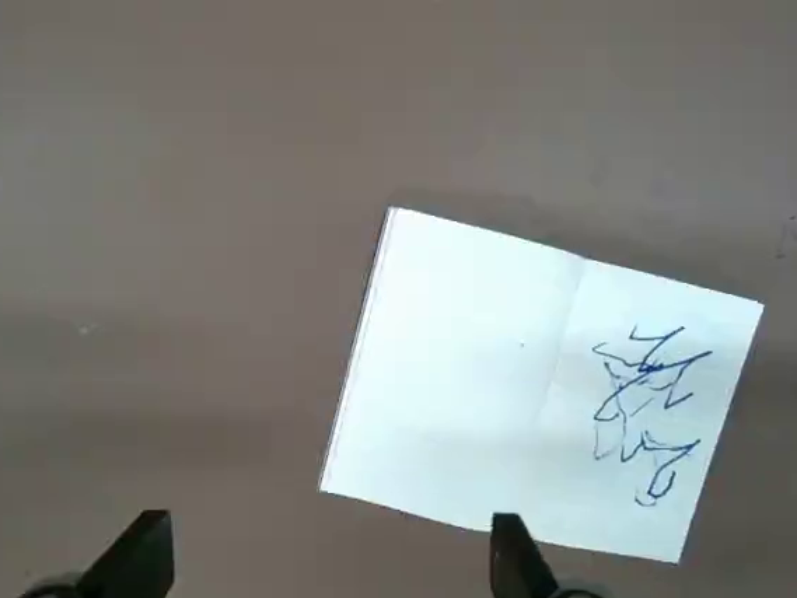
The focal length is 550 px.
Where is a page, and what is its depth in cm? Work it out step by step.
Pixel: (468, 304)
Endpoints: (414, 512), (488, 231)
Size in the image = √((488 - 414)² + (512 - 231)²) = 291 px
Actual size ≈ 21.0 cm
Distance from the camera = focal length × actual size / size in the image = 550 × 21.0 / 291 = 39.7 cm
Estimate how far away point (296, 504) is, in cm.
40.3
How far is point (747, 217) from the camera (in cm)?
38.7
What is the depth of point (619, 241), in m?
0.39
